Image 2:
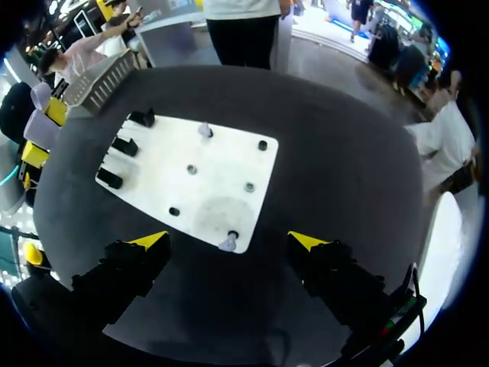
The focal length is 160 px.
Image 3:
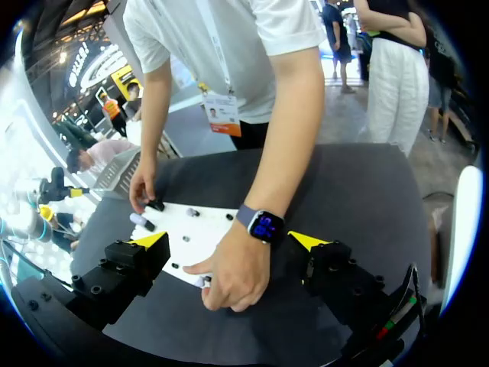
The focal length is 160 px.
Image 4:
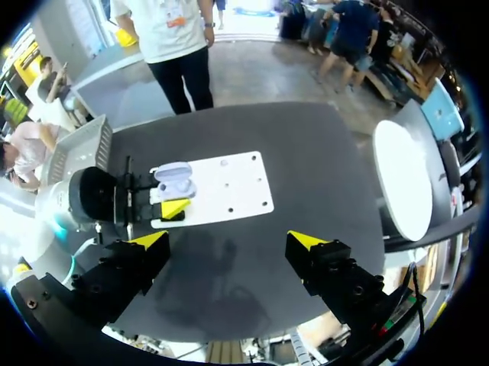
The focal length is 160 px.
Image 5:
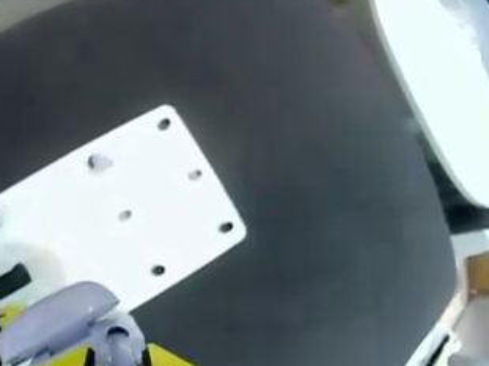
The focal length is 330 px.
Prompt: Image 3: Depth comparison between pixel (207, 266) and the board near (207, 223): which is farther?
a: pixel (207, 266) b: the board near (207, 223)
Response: b

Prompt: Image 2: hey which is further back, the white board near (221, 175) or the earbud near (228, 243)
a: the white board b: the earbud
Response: a

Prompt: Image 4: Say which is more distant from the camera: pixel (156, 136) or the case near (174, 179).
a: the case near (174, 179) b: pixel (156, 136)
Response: b

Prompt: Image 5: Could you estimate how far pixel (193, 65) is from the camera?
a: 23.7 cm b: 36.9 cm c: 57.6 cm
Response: b

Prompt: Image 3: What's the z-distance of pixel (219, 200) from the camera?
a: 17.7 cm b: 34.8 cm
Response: b

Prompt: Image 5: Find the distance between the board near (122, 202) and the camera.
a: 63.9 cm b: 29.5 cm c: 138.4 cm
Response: b

